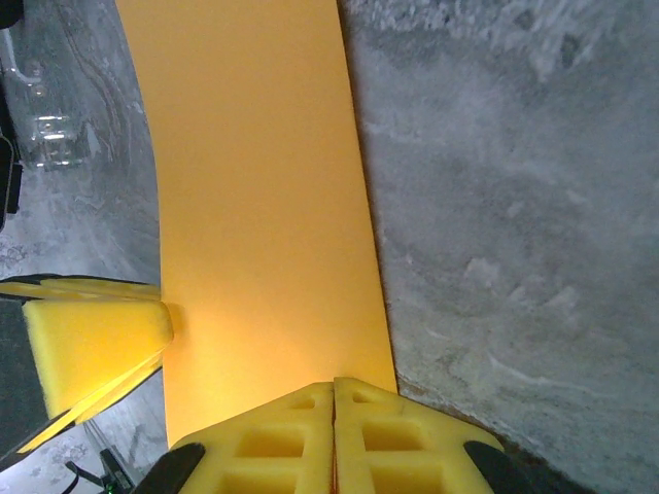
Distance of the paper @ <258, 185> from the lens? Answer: 9.7 cm
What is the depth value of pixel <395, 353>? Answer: 7.9 cm
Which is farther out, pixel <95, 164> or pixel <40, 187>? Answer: Pixel <40, 187>
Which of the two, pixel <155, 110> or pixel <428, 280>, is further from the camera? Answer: Pixel <155, 110>
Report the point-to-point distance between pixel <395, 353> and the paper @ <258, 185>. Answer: 5.0 cm
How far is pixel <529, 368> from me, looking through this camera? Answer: 5.9 cm
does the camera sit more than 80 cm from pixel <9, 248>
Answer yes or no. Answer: No
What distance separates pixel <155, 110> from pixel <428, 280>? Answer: 10.7 cm
